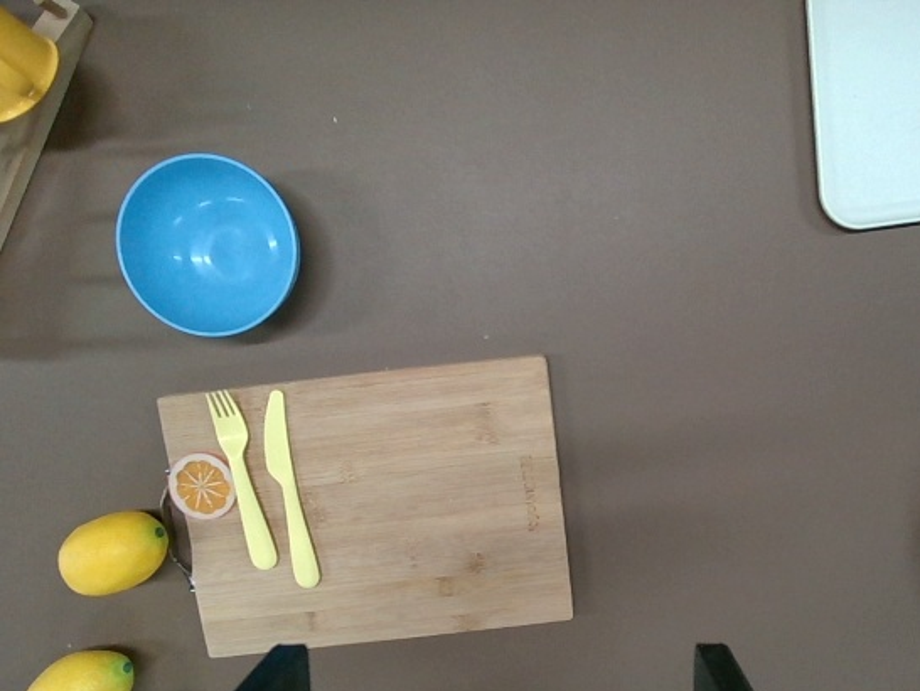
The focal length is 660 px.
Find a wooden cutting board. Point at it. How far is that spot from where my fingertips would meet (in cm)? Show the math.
Where the fingertips would meet: at (503, 658), depth: about 16.4 cm
Wooden cutting board: at (428, 464), depth: about 56.0 cm
Forward = object depth - fingertip depth = 56.0 - 16.4 = 39.6 cm
Right of the fingertips: about -8.9 cm
Down from the fingertips: about -1.7 cm
Straight-line distance = sqrt(forward^2 + right^2 + down^2) = sqrt(39.6^2 + (-8.9)^2 + (-1.7)^2) = 40.6 cm
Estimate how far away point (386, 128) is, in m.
0.53
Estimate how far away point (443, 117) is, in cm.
53.3
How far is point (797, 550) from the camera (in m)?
0.59
